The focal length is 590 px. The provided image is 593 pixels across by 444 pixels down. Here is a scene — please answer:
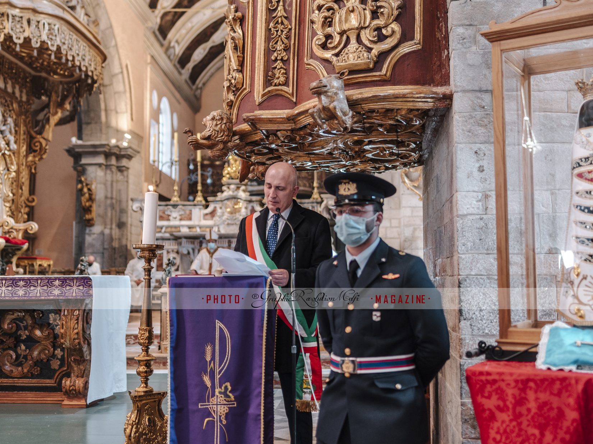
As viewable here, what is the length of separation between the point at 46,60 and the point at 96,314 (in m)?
5.83

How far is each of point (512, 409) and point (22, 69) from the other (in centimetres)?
1041

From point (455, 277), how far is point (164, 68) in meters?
18.1

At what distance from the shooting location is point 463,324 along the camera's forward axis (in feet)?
8.94

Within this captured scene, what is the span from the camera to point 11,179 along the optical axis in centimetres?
995

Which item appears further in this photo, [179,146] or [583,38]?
[179,146]

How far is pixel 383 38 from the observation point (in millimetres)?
3127

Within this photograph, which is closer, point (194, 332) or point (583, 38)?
point (583, 38)

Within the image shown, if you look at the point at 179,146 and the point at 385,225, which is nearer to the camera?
the point at 385,225

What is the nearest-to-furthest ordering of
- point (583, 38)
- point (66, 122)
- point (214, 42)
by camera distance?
point (583, 38) → point (66, 122) → point (214, 42)

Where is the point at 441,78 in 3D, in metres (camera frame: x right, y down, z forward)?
(0.74, -0.74, 3.00)

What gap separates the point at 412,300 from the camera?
214cm

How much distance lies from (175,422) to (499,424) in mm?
1713

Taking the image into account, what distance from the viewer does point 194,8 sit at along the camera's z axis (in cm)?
1847

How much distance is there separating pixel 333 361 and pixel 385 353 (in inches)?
9.0

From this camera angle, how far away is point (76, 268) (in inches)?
534

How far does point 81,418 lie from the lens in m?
4.87

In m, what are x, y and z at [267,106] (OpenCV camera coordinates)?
(-0.18, -0.70, 3.59)

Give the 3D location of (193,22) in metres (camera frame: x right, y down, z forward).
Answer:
(-3.42, -6.62, 19.70)

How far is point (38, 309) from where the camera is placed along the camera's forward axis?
5647 mm

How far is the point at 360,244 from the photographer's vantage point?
223 cm

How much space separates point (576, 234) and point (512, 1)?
51.0 inches

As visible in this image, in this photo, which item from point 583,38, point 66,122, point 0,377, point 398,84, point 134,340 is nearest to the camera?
point 583,38
